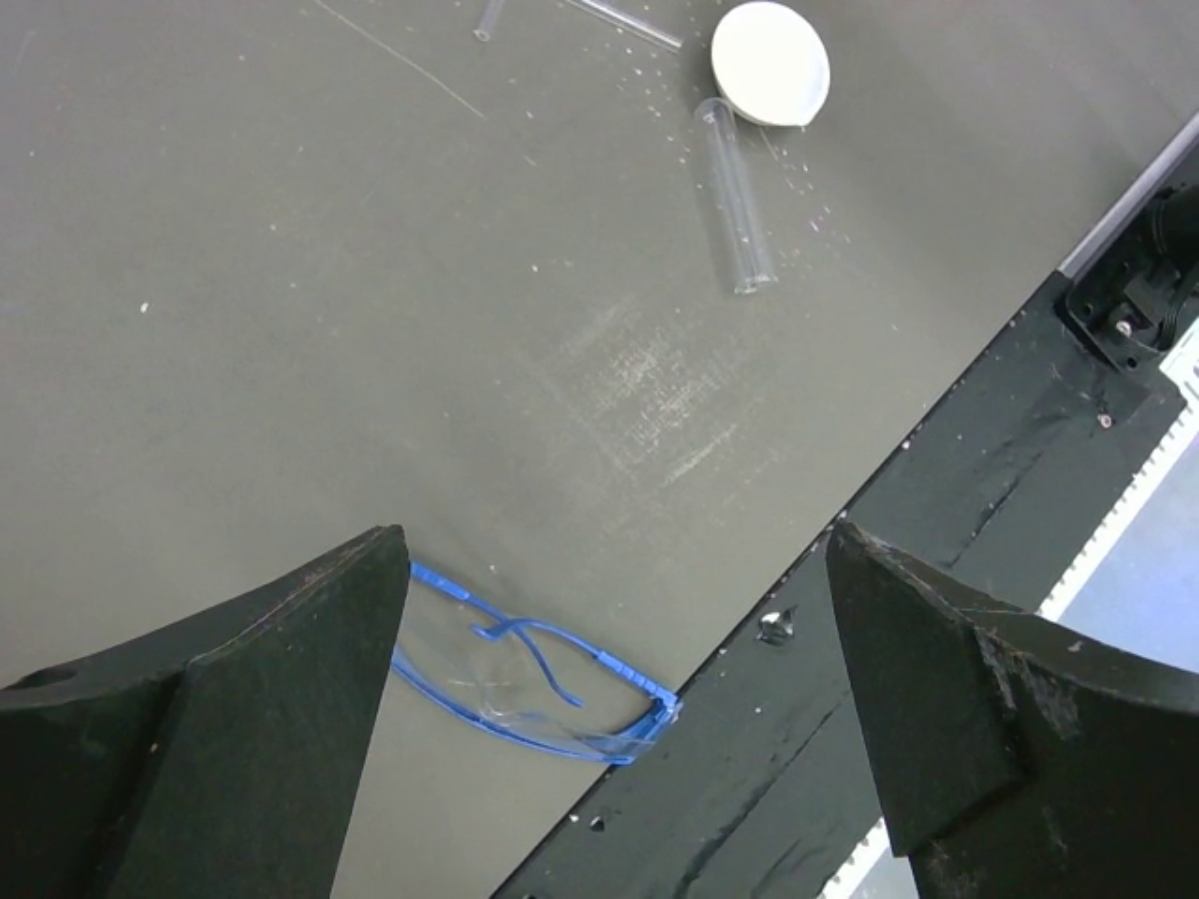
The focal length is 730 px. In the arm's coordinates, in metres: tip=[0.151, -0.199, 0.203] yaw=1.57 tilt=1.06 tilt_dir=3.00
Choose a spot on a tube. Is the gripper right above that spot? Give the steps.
Tube: pixel (752, 263)
Spot straight below the gripper: (519, 561)
Error right in the image ≈ 0.116 m
Error up in the image ≈ 0.152 m
Image right, in the arm's axes = (cos(yaw), sin(yaw)) = (cos(1.57), sin(1.57)) = (0.001, 1.000)
Image up, in the arm's axes = (-sin(yaw), cos(yaw)) = (-1.000, 0.001)
Move = error right × image right + error up × image up = 0.116 × (0.001, 1.000) + 0.152 × (-1.000, 0.001) = (-0.152, 0.116) m
Goal = tip + move = (0.151, -0.199) + (-0.152, 0.116) = (-0.001, -0.083) m
Distance to move = √((-0.152)² + 0.116²) = 0.191 m
Lined up (within 0.02 m)? 0.191 ≥ 0.02, so no
